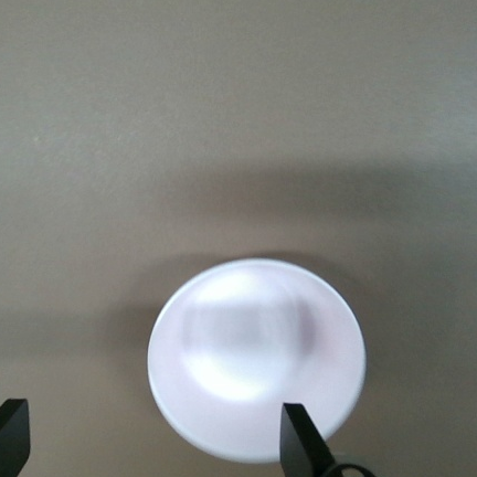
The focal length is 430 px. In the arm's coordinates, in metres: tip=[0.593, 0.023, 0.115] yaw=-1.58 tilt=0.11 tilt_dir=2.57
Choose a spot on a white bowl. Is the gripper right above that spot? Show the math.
White bowl: pixel (256, 335)
Going straight down, the gripper lands at: (175, 334)
Error right in the picture ≈ 0.051 m
Error up in the picture ≈ -0.003 m
Picture right, in the arm's axes = (cos(yaw), sin(yaw)) = (cos(-1.58), sin(-1.58)) = (-0.009, -1.000)
Picture up, in the arm's axes = (-sin(yaw), cos(yaw)) = (1.000, -0.009)
Move = error right × picture right + error up × picture up = 0.051 × (-0.009, -1.000) + (-0.003) × (1.000, -0.009) = (-0.003, -0.051) m
Target = tip + move = (0.593, 0.023) + (-0.003, -0.051) = (0.590, -0.028) m
Length of the move = √((-0.003)² + (-0.051)²) = 0.051 m
Lined up (within 0.02 m)? 0.051 ≥ 0.02, so no
